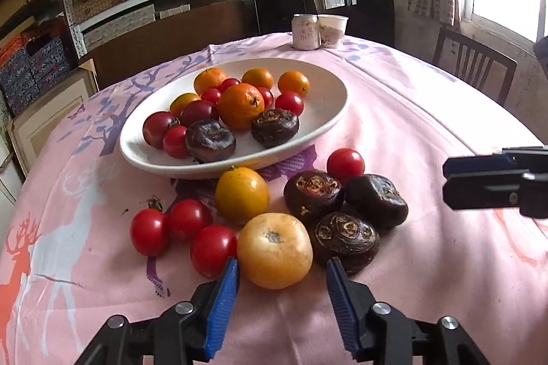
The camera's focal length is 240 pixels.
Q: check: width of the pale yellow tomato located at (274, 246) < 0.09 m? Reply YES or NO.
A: YES
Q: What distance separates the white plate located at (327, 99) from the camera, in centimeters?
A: Around 24.7 cm
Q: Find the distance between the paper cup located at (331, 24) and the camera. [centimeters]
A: Around 42.4 cm
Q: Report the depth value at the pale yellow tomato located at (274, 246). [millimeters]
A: Around 118 mm
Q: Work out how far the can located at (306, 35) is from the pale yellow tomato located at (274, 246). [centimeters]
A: Around 52.5 cm
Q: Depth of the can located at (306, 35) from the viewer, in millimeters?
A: Around 439 mm
